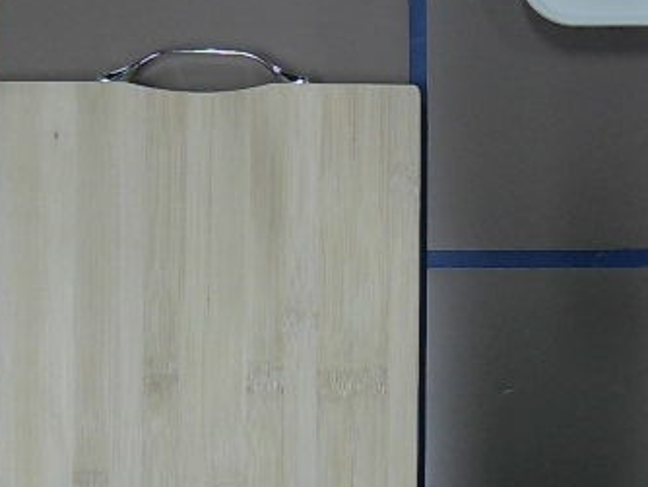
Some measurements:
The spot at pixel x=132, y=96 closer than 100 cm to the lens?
yes

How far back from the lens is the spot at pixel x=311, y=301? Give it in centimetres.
49.3

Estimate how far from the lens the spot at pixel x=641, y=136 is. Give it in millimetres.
482

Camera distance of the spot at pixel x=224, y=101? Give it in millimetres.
500

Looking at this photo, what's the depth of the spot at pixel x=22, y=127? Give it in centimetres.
51.3

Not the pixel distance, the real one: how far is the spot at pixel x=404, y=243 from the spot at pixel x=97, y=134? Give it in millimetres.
176

